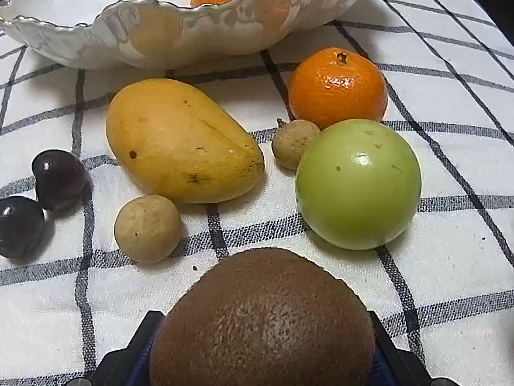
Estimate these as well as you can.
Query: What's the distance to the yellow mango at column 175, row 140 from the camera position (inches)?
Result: It's about 5.2in away.
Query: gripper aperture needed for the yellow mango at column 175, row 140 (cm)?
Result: My estimate is 4.6cm.
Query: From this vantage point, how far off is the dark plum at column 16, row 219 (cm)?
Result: Approximately 12.9cm.
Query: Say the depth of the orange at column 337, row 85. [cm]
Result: Roughly 14.5cm.
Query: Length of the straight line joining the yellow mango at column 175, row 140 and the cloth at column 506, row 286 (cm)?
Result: Roughly 15.4cm in a straight line.
